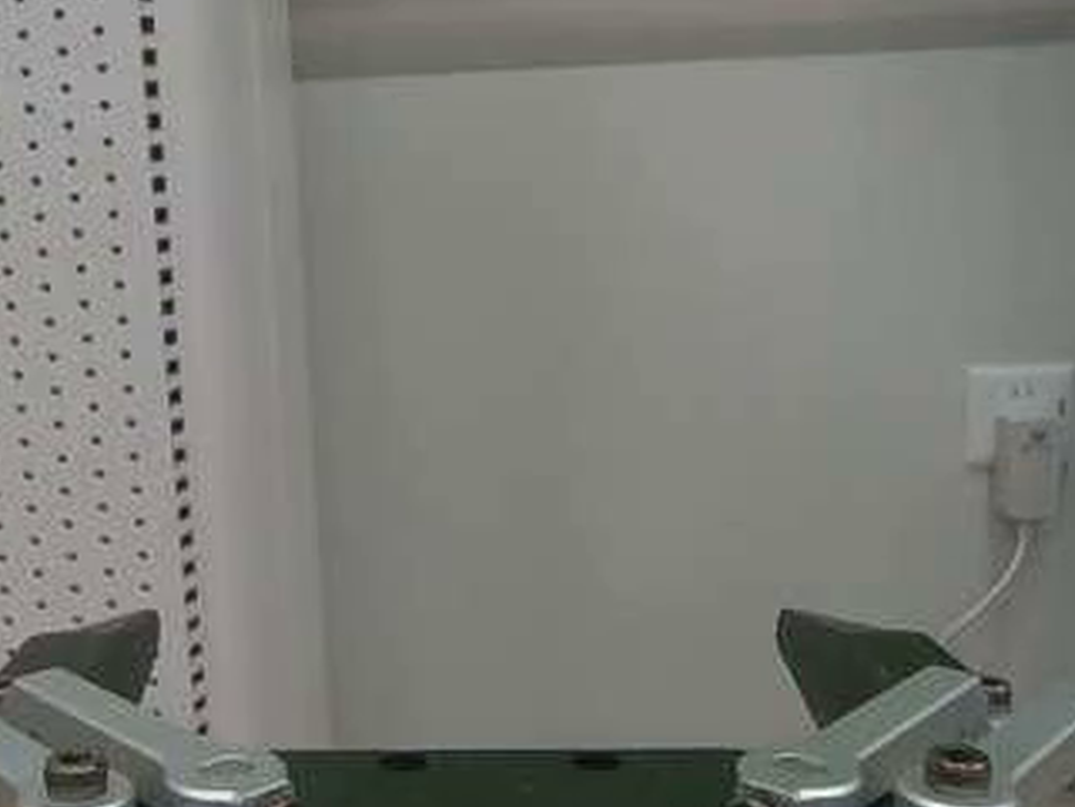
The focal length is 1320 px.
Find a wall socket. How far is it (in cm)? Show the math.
Location: (996, 390)
Endpoints: (966, 415), (1073, 415)
Apparent size = 1073 - 966 = 107 px
Real size ≈ 8.3 cm
Depth = focal length * real size / apparent size = 1320 * 8.3 / 107 = 102.4 cm
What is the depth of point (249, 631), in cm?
64.8
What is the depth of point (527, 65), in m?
1.040
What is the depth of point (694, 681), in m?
1.137
